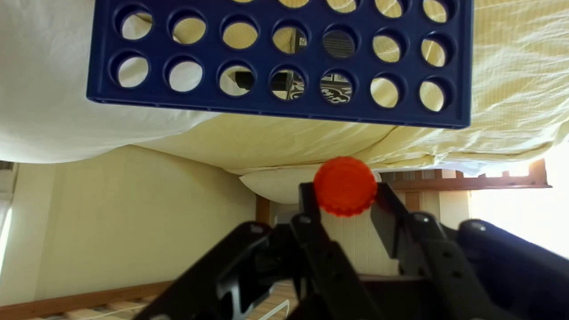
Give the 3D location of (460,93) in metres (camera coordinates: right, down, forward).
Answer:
(0.126, -0.047, 0.235)

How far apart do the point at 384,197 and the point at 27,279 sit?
1.443 m

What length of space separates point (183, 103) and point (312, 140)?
0.975 metres

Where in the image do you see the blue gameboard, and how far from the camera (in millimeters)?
[314,60], 236 millimeters

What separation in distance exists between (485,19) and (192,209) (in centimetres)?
164.6

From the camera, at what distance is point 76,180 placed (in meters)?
1.356

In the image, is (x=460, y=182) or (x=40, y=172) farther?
(x=460, y=182)

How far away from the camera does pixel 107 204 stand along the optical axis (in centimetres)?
143.9

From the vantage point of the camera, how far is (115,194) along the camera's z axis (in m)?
1.476

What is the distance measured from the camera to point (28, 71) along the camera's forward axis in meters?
0.465

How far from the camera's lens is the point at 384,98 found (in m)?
0.713

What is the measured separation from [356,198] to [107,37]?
7.63 inches

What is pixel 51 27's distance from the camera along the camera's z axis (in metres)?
0.450

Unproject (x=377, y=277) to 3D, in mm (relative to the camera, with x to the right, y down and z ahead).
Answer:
(28, 35, 97)

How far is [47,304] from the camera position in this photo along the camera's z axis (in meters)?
1.156

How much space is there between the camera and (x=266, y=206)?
228.8 centimetres

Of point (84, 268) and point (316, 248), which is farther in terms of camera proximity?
point (84, 268)

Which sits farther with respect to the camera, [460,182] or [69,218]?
[460,182]
